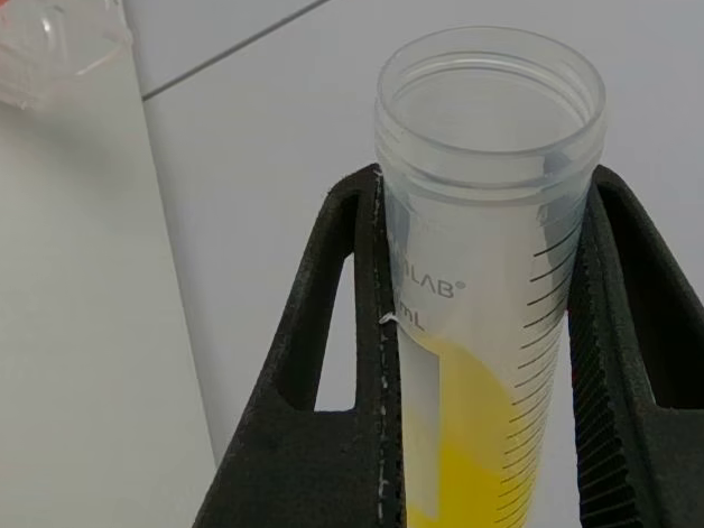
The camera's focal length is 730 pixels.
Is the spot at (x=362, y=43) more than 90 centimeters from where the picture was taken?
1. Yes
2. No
2. No
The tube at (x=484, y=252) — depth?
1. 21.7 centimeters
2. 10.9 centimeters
2. 10.9 centimeters
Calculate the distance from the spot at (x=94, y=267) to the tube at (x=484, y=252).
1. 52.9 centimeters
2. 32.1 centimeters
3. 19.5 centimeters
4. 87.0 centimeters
2. 32.1 centimeters
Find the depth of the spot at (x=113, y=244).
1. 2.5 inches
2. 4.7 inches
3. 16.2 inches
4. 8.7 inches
3. 16.2 inches
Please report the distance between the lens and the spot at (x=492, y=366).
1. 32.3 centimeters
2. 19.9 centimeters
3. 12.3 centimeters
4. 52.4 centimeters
3. 12.3 centimeters
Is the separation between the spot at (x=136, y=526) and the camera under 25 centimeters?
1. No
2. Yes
1. No
